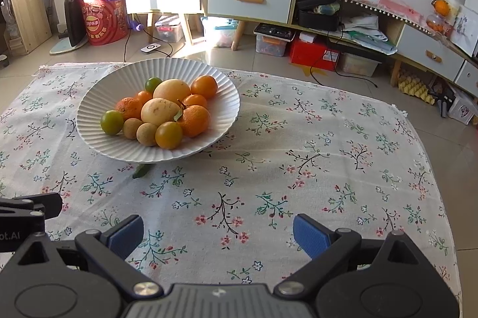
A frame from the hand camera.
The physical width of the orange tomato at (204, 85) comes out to 33 mm.
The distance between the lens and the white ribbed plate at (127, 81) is 341 mm.
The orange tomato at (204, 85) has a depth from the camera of 309 mm.
